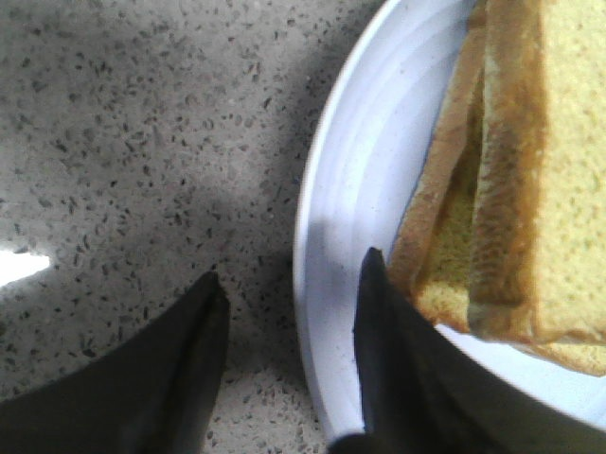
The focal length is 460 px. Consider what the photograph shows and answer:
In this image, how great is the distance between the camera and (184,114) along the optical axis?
0.460 feet

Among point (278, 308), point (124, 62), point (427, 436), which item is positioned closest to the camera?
point (427, 436)

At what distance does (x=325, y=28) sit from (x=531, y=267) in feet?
0.328

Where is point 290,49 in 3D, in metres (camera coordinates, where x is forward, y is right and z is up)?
(0.153, -0.004, 0.052)

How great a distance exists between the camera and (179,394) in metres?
0.083

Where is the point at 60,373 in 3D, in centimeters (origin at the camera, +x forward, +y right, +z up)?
(13.0, -6.7, -4.6)

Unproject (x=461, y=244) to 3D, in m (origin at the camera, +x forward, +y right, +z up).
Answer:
(0.153, 0.052, -0.013)

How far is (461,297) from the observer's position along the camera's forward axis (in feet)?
0.504

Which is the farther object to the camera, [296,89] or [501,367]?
[501,367]

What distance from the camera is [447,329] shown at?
174mm

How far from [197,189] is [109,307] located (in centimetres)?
4.2

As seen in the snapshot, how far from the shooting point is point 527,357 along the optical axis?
0.634 ft

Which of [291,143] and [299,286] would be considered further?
[291,143]

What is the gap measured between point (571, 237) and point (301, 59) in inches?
3.78

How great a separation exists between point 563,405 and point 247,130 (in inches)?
7.12

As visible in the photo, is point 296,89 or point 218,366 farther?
point 296,89

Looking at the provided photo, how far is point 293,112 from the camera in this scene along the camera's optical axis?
0.154m

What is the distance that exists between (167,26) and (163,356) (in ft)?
0.323

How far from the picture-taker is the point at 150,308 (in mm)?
138

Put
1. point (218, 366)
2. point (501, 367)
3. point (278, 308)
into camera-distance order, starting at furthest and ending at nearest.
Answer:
point (501, 367) → point (278, 308) → point (218, 366)

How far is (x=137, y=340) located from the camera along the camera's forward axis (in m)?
0.085

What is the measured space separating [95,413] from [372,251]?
0.085 meters

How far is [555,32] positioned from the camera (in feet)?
0.421
